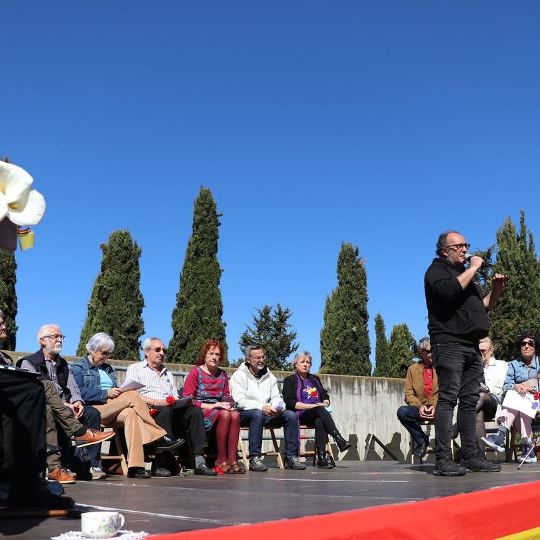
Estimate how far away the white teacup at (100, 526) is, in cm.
199.0
